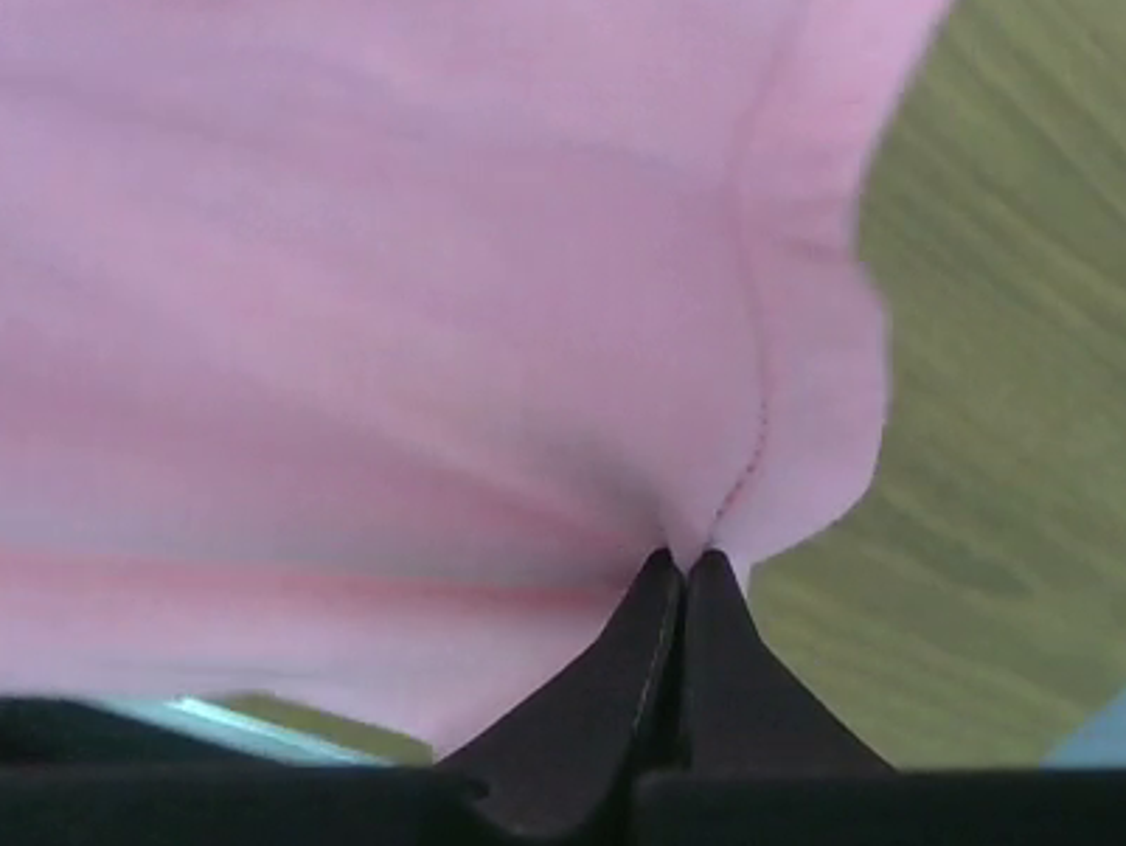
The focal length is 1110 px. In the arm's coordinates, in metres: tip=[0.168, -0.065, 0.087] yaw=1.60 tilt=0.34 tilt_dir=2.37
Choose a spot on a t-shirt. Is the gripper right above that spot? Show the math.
T-shirt: at (335, 167)
Where the gripper would land: (626, 370)
Gap right in the picture ≈ -0.040 m
Gap up in the picture ≈ 0.037 m
Picture right, in the arm's axes = (cos(yaw), sin(yaw)) = (cos(1.60), sin(1.60)) = (-0.029, 1.000)
Picture up, in the arm's axes = (-sin(yaw), cos(yaw)) = (-1.000, -0.029)
Move = gap right · picture right + gap up · picture up = -0.040 · (-0.029, 1.000) + 0.037 · (-1.000, -0.029) = (-0.036, -0.041) m
Target = tip + move = (0.168, -0.065) + (-0.036, -0.041) = (0.132, -0.106) m
Length of the move = √((-0.036)² + (-0.041)²) = 0.055 m
Lined up (within 0.02 m)? 0.055 ≥ 0.02, so no
